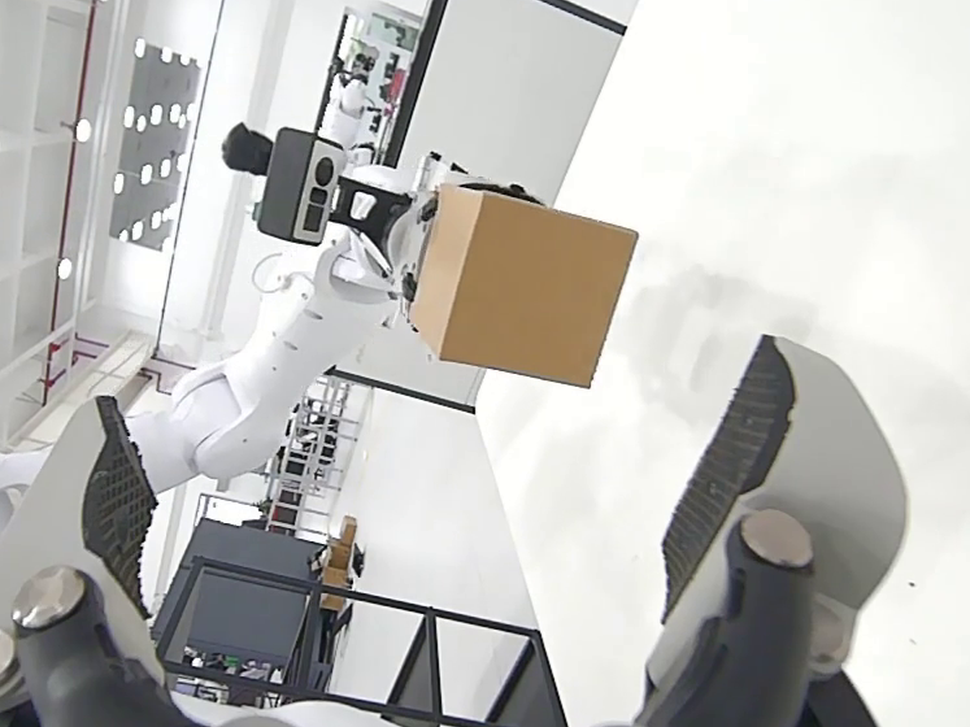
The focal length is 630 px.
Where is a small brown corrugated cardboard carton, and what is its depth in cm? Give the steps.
Position in the image: (521, 283)
Edges: (496, 369), (540, 206)
Apparent size = sqrt((540 - 496)**2 + (369 - 206)**2) = 169 px
Physical size ~ 8.0 cm
Distance from the camera = focal length * physical size / apparent size = 630 * 8.0 / 169 = 29.8 cm
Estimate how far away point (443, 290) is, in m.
0.31
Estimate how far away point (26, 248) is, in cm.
563.2
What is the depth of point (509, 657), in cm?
219.7
